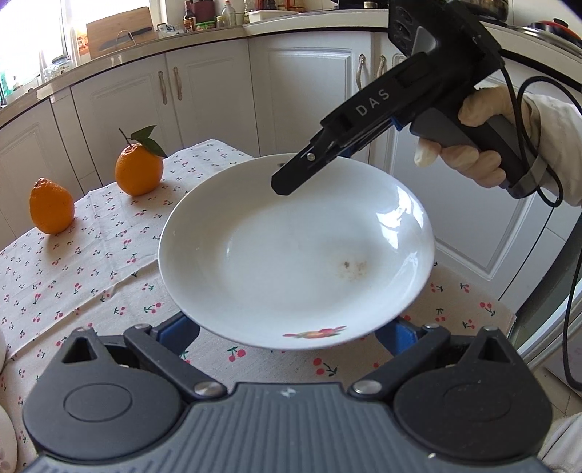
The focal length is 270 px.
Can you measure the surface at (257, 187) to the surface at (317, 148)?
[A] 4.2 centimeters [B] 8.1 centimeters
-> B
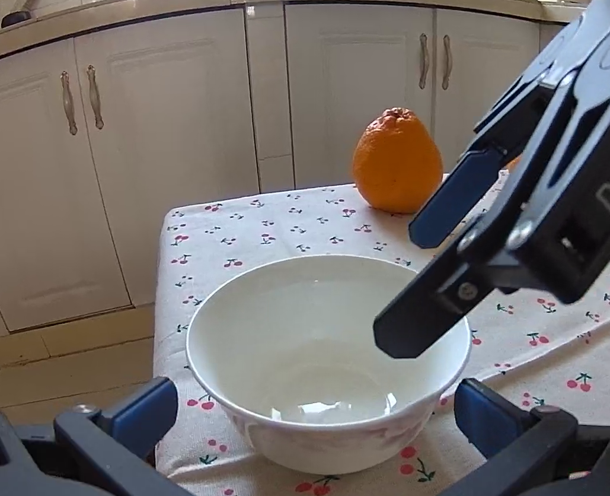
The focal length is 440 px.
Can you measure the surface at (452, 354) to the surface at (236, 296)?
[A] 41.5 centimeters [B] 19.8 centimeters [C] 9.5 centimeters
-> C
